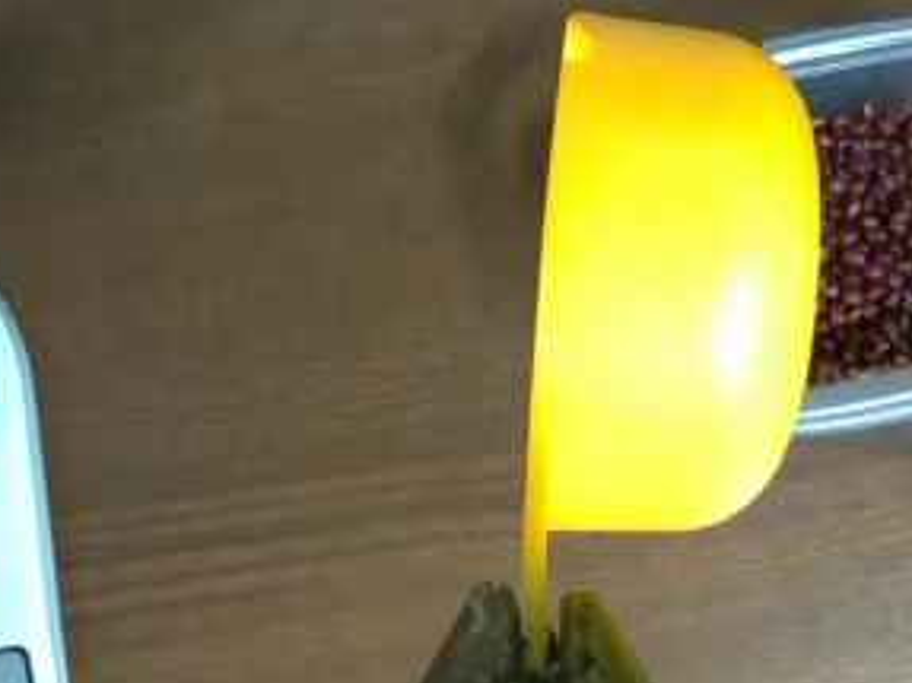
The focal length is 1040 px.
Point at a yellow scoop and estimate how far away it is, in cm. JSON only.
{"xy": [681, 189], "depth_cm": 9.9}
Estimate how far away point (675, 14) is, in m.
0.412
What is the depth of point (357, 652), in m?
0.355
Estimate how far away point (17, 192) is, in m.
0.393
